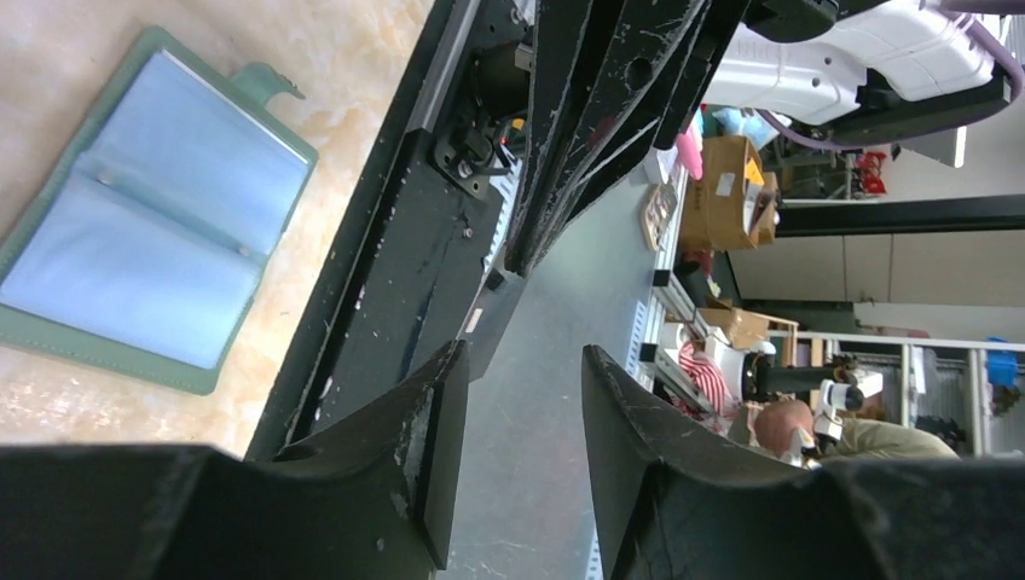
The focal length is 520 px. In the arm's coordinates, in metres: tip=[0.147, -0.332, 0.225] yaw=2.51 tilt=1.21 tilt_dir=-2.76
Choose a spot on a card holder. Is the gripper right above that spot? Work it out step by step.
Card holder: at (119, 274)
Where the gripper would land: (198, 336)
Gap right in the image: about -0.035 m
Gap up in the image: about 0.030 m
Image right, in the arm's axes = (cos(yaw), sin(yaw)) = (cos(2.51), sin(2.51)) = (-0.807, 0.590)
Image up, in the arm's axes = (-sin(yaw), cos(yaw)) = (-0.590, -0.807)
Move = gap right * image right + gap up * image up = -0.035 * (-0.807, 0.590) + 0.030 * (-0.590, -0.807) = (0.011, -0.045) m
Target = tip + move = (0.147, -0.332) + (0.011, -0.045) = (0.158, -0.377) m
Distance to move = sqrt(0.011^2 + (-0.045)^2) = 0.046 m
Lined up (within 0.02 m)? 0.046 >= 0.02, so no
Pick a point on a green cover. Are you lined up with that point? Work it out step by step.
Green cover: at (30, 331)
Where the gripper would land: (198, 336)
Gap right in the image: about -0.064 m
Gap up in the image: about 0.004 m
Image right, in the arm's axes = (cos(yaw), sin(yaw)) = (cos(2.51), sin(2.51)) = (-0.807, 0.590)
Image up, in the arm's axes = (-sin(yaw), cos(yaw)) = (-0.590, -0.807)
Move = gap right * image right + gap up * image up = -0.064 * (-0.807, 0.590) + 0.004 * (-0.590, -0.807) = (0.049, -0.041) m
Target = tip + move = (0.147, -0.332) + (0.049, -0.041) = (0.196, -0.373) m
Distance to move = sqrt(0.049^2 + (-0.041)^2) = 0.064 m
Lined up (within 0.02 m)? 0.064 >= 0.02, so no
